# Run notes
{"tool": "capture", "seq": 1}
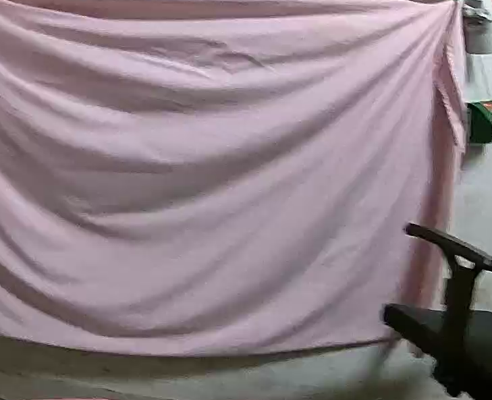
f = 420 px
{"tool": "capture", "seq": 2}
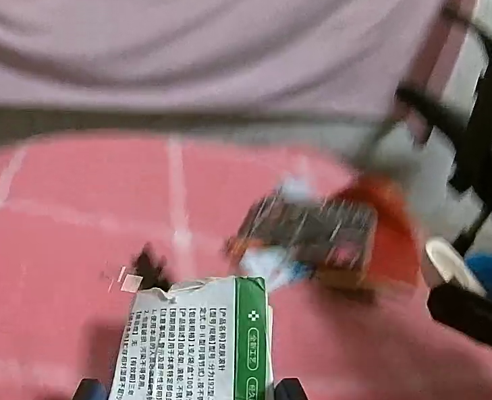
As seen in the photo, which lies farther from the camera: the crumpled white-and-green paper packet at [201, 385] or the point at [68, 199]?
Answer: The point at [68, 199] is the more distant one.
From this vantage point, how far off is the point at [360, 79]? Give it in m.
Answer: It's about 1.119 metres away.
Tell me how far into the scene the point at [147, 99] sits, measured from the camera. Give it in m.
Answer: Somewhere near 0.997 metres.
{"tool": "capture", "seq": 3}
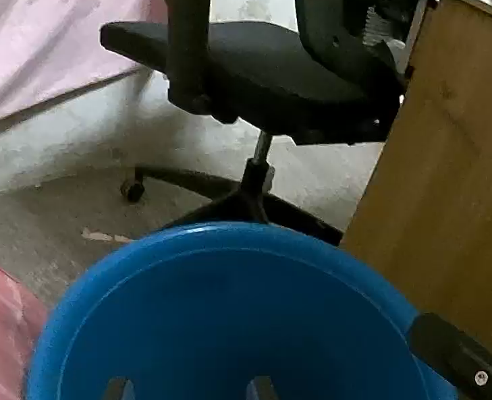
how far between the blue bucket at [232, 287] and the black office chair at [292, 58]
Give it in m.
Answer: roughly 0.416 metres
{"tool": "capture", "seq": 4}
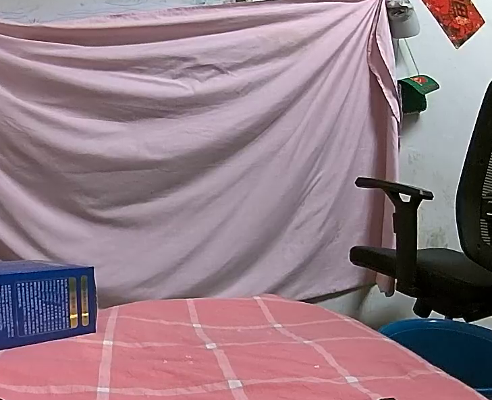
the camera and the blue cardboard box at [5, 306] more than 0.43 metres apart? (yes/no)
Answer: No
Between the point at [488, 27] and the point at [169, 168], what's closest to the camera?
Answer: Pretty sure it's the point at [169, 168].
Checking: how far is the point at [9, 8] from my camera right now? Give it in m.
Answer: That's 1.150 metres.
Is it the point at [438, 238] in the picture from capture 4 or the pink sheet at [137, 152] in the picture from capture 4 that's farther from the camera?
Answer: Farther: the point at [438, 238] in the picture from capture 4
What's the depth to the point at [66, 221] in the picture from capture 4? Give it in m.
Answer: The camera is 1.172 metres from the point at [66, 221] in the picture from capture 4.
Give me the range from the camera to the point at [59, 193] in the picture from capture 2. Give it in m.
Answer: 0.223 metres.
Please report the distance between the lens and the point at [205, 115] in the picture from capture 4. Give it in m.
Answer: Depth: 1.283 metres.
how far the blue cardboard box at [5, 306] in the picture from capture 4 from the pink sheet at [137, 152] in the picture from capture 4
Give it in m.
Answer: My estimate is 0.934 metres.
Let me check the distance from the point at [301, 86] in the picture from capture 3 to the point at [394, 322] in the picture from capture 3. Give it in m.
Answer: They're about 0.361 metres apart.
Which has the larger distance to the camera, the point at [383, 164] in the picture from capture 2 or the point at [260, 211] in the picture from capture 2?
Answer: The point at [383, 164] in the picture from capture 2 is the farther one.
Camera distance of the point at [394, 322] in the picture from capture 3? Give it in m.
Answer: Close to 0.274 metres.
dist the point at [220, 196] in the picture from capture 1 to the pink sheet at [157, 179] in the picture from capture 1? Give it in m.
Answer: Approximately 0.169 metres.
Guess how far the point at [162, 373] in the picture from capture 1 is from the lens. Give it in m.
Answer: The camera is 1.134 metres from the point at [162, 373] in the picture from capture 1.
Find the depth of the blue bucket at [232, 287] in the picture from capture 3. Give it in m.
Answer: Looks like 0.323 metres.
